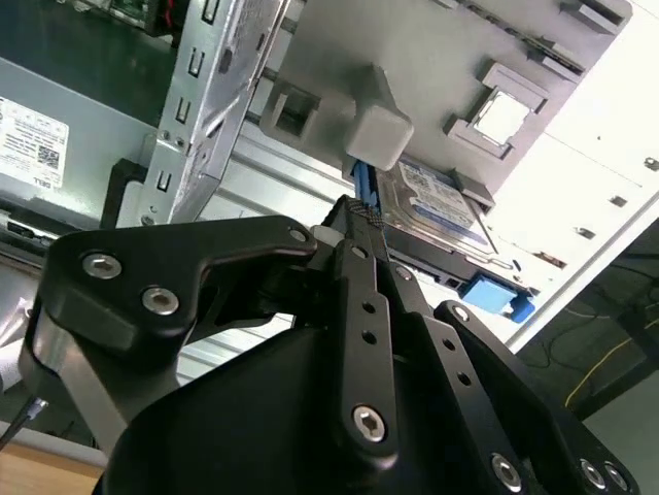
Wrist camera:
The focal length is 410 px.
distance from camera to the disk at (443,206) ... 28.8 centimeters
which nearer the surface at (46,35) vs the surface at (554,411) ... The surface at (554,411)
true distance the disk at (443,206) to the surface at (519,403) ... 20.7 centimeters
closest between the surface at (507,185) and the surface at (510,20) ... The surface at (510,20)
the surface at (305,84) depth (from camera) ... 33.1 centimeters
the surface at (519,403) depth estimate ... 9.4 centimeters
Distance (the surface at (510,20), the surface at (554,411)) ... 30.1 centimeters
